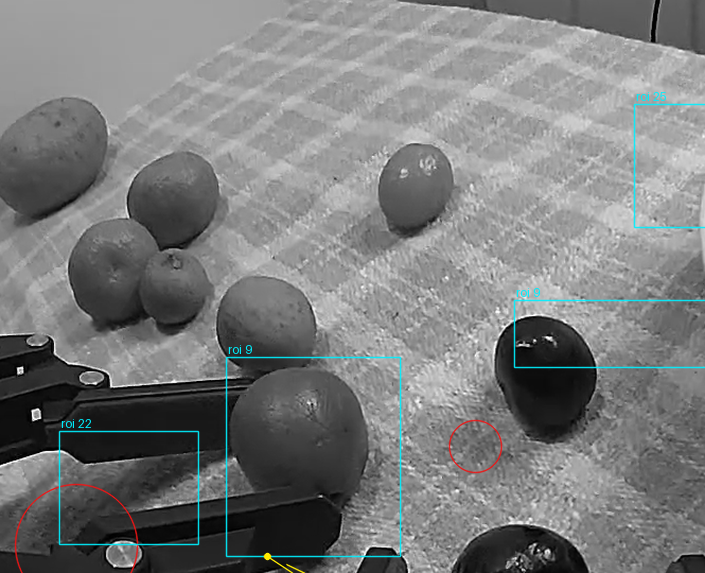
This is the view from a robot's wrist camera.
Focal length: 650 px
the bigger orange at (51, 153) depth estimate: 33.2 centimetres
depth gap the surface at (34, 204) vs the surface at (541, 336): 20.8 centimetres
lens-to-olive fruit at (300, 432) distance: 13.7 centimetres
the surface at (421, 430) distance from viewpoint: 15.5 centimetres
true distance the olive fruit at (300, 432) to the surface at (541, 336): 5.6 centimetres
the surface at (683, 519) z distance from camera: 11.3 centimetres
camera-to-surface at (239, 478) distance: 16.2 centimetres
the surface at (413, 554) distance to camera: 13.1 centimetres
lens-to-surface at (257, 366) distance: 18.0 centimetres
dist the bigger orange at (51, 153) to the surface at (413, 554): 30.3 centimetres
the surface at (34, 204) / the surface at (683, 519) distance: 35.5 centimetres
